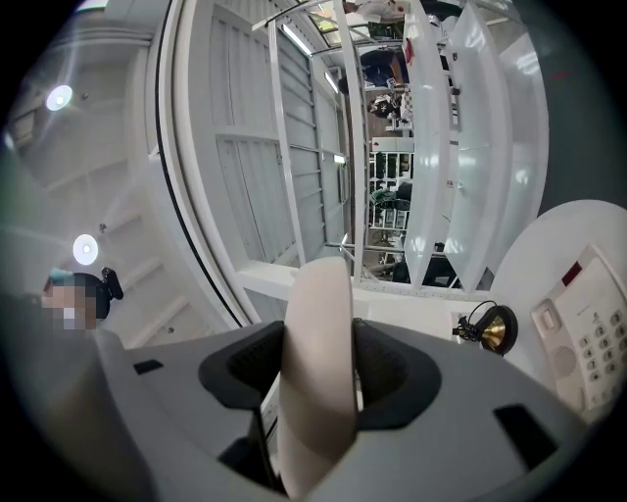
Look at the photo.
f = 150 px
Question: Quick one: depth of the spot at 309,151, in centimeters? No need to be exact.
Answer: 105 centimeters

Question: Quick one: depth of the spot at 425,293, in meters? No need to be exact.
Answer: 0.88 meters

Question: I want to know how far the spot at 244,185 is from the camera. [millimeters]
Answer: 1704 millimeters

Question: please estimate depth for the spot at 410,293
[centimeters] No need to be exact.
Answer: 92 centimeters

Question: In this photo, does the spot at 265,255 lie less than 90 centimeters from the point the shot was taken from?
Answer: no

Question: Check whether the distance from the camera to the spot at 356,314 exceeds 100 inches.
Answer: no

